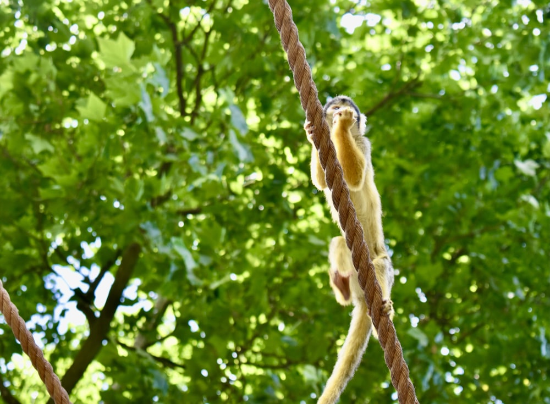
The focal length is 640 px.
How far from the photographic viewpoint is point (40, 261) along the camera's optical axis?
6734mm

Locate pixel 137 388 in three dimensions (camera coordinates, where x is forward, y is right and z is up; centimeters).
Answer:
(588, -127, -172)

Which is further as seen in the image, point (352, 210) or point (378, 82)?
point (378, 82)

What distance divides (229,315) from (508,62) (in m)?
4.13

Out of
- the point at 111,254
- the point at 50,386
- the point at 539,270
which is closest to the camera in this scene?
the point at 50,386

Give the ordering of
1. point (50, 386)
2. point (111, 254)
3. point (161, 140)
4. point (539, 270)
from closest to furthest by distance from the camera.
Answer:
point (50, 386) < point (161, 140) < point (111, 254) < point (539, 270)

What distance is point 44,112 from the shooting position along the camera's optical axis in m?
6.08

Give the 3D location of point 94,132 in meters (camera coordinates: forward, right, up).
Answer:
(5.28, -1.50, 0.58)

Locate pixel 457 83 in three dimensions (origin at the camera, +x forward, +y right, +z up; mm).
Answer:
(7766, 2236, 1446)

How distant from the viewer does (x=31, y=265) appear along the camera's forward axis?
6473 mm

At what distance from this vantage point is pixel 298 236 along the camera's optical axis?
6652 millimetres

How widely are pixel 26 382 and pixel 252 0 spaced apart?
22.2 feet

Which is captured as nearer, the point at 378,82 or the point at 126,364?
the point at 126,364

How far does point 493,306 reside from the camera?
7.32m

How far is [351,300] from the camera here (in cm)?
461

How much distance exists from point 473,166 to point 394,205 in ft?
3.86

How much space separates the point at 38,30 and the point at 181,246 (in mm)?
2918

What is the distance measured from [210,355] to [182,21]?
394 cm

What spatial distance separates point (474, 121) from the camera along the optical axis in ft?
24.1

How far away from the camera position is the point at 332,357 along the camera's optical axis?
6.80 meters

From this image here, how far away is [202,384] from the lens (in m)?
5.86

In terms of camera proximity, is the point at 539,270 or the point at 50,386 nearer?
the point at 50,386

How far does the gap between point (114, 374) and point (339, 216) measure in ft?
12.5
